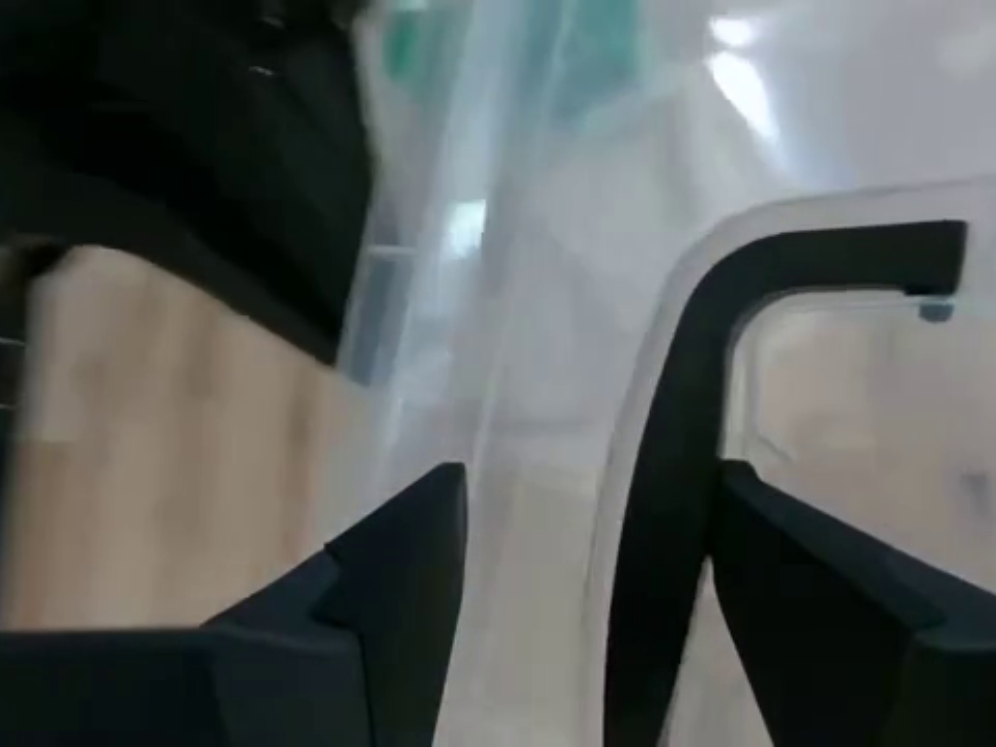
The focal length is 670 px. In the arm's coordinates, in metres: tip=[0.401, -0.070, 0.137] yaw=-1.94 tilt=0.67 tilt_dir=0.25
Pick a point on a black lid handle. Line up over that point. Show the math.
Black lid handle: pixel (675, 434)
Spot straight below the gripper: (725, 491)
Error right in the picture ≈ 0.016 m (measured in the arm's xy plane; from this camera angle, the point appears left of the landing spot)
Error up in the picture ≈ 0.007 m
Picture right, in the arm's axes = (cos(yaw), sin(yaw)) = (cos(-1.94), sin(-1.94)) = (-0.361, -0.933)
Picture up, in the arm's axes = (-sin(yaw), cos(yaw)) = (0.933, -0.361)
Move = error right × picture right + error up × picture up = 0.016 × (-0.361, -0.933) + 0.007 × (0.933, -0.361) = (0.001, -0.017) m
New position = tip + move = (0.401, -0.070) + (0.001, -0.017) = (0.402, -0.087) m
Distance to move = √(0.001² + (-0.017)²) = 0.017 m
Lined up before the move (within 0.02 m)? 0.017 < 0.02, so yes
